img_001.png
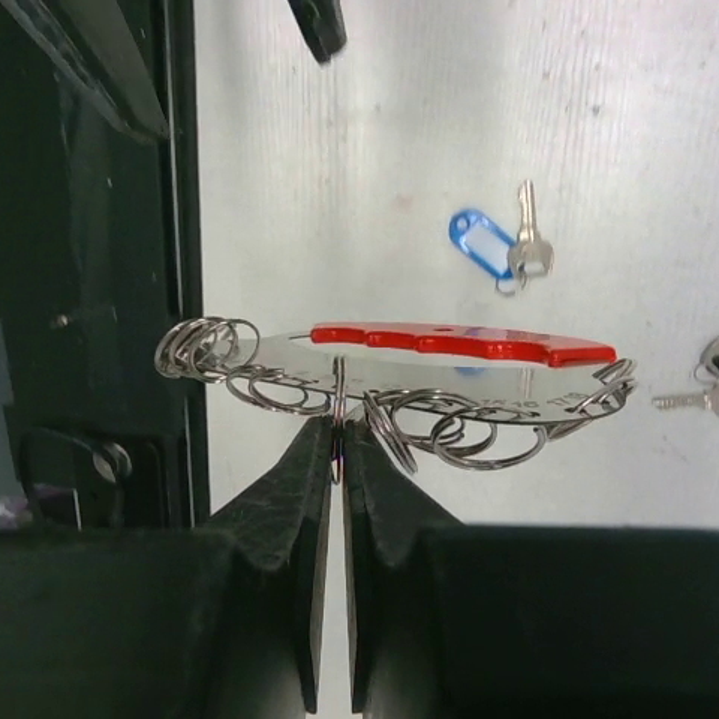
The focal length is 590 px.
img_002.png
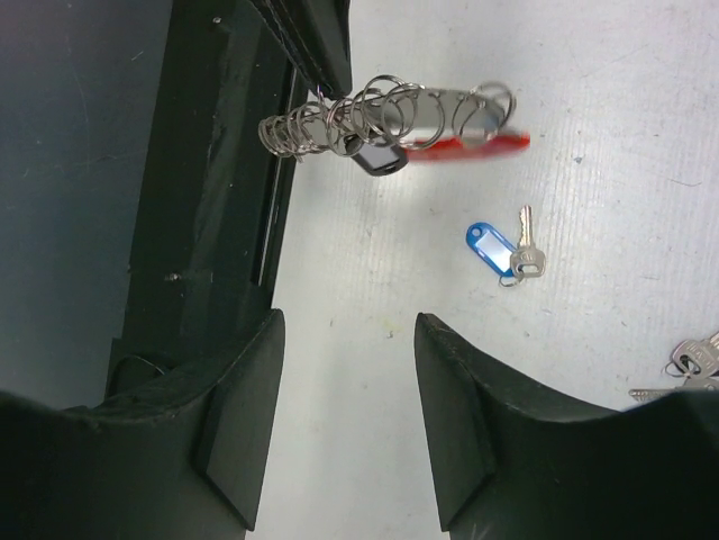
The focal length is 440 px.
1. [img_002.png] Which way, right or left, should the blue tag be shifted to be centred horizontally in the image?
left
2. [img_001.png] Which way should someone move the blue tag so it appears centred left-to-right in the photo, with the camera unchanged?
left
